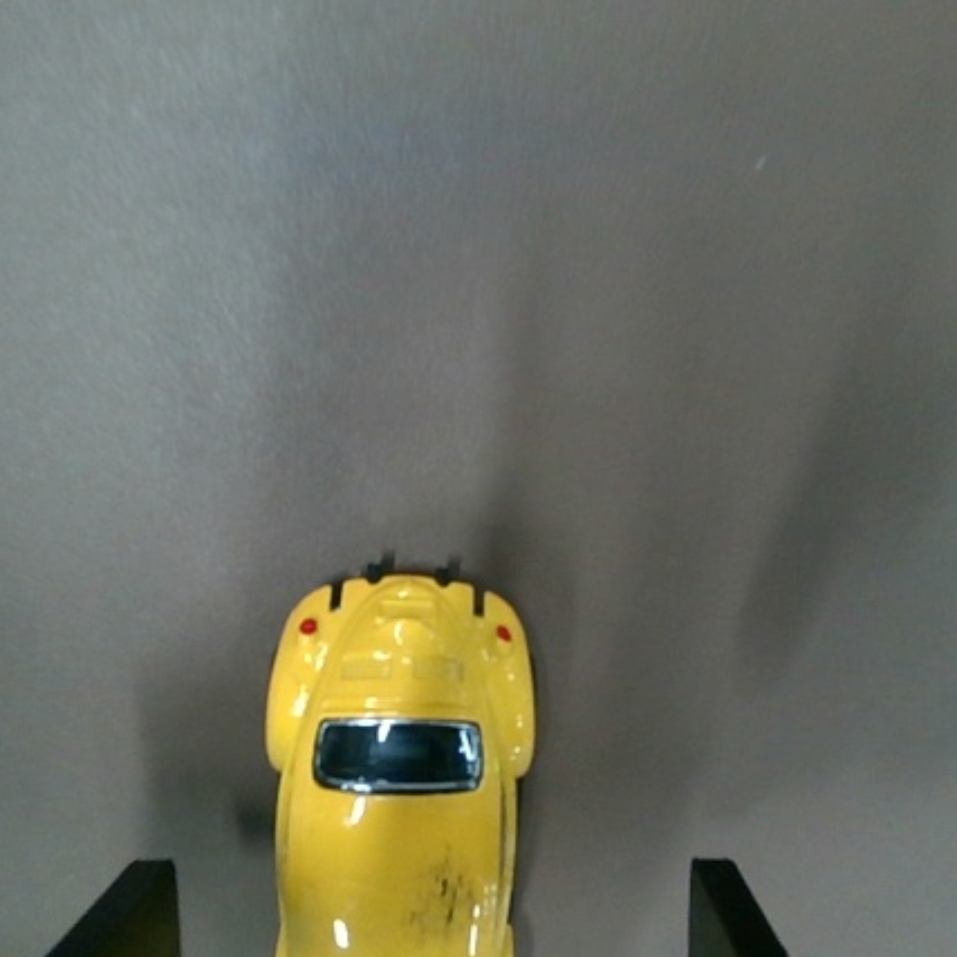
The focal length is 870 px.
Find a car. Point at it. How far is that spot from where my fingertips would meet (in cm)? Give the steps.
Where the fingertips would meet: pixel (436, 876), depth ~ 16.4 cm
Car: pixel (402, 677), depth ~ 13.3 cm
Ahead = object depth - fingertip depth = 13.3 - 16.4 = -3.1 cm
Right of the fingertips ~ -0.3 cm
Down from the fingertips ~ -4.2 cm
Straight-line distance = sqrt(ahead**2 + right**2 + down**2) = sqrt((-3.1)**2 + (-0.3)**2 + (-4.2)**2) = 5.2 cm
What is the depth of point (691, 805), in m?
0.170
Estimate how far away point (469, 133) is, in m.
0.131
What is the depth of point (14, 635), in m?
0.153
